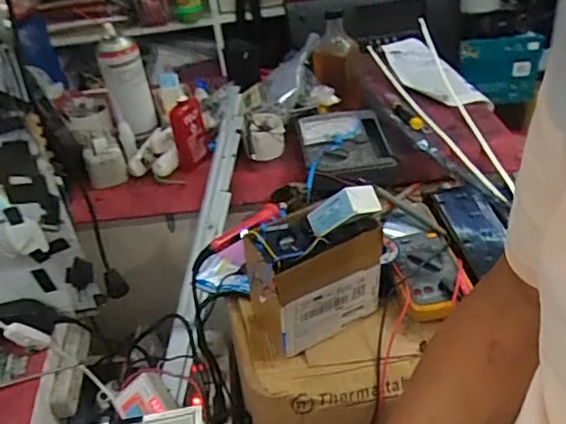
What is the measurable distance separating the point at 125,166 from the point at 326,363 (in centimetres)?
43.6

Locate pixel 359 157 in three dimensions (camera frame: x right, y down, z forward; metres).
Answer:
(0.109, -0.077, 0.801)

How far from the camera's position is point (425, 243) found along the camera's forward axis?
70.4 cm

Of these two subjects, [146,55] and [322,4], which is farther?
[146,55]

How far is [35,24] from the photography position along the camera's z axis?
1649mm

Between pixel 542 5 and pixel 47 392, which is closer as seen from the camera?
pixel 47 392

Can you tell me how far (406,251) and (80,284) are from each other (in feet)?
1.384

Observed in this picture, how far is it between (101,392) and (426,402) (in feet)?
1.772

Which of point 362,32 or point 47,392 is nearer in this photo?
point 47,392

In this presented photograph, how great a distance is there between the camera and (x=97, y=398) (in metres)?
0.798

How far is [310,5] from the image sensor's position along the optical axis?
5.433ft

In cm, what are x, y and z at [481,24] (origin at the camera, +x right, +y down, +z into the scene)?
(62.9, -59.5, 178.9)

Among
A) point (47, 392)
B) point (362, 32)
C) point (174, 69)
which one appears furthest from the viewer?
point (174, 69)

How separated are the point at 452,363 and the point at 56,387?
539 millimetres

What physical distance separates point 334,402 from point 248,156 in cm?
39.0

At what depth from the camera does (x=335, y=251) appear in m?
0.582

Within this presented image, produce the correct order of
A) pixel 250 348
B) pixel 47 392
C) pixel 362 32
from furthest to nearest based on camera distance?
pixel 362 32 → pixel 47 392 → pixel 250 348

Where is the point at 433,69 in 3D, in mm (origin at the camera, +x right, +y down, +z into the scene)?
(281, -266, 1053)

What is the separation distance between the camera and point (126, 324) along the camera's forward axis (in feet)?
3.256

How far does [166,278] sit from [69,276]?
260 millimetres

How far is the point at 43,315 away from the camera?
2.352ft

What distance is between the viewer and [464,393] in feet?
1.319

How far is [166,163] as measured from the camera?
2.790ft
